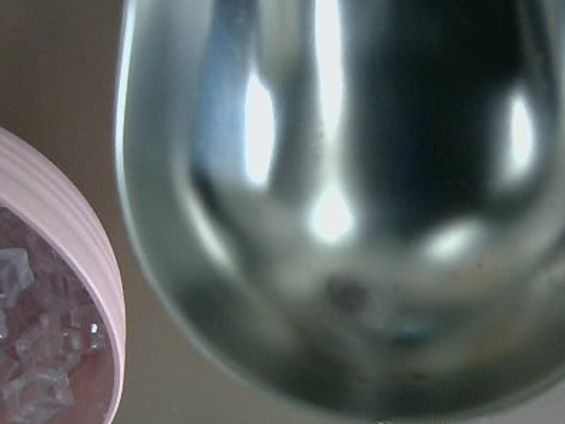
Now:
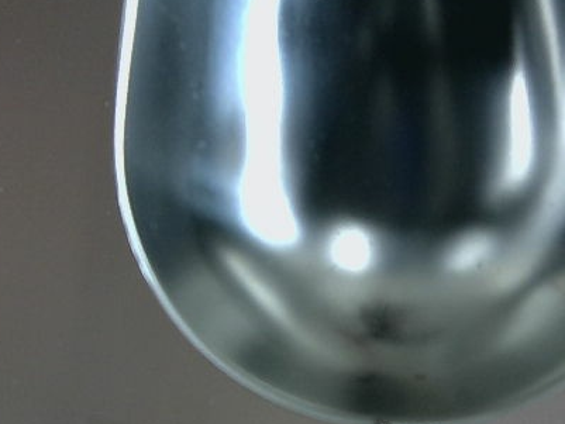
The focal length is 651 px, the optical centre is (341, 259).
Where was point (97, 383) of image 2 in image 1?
[240, 419]
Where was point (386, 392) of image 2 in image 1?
on the gripper
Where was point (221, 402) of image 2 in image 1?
out of view
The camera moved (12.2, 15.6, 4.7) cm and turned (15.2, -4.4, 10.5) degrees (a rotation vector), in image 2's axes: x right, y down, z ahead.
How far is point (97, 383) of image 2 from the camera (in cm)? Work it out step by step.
In image 1: (240, 419)
Lens distortion: small
Corrected for the turn = (240, 419) rotated by (-15.2, 4.4, -10.5) degrees = (333, 630)
Disparity in y = 630 - 383 = 247 px
Pixels from centre = 630 - 259 = 371 px
Depth = (focal length * move down - pixels from centre * move ahead) / disparity = (651 * 15.6 - 371 * 4.7) / 247 = (10155.6 - 1743.7) / 247 = 8411.9 / 247 = 34.1 cm
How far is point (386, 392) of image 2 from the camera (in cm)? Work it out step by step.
In image 1: it moves with the camera, so can't triangulate
Depth ≈ 11.9 cm
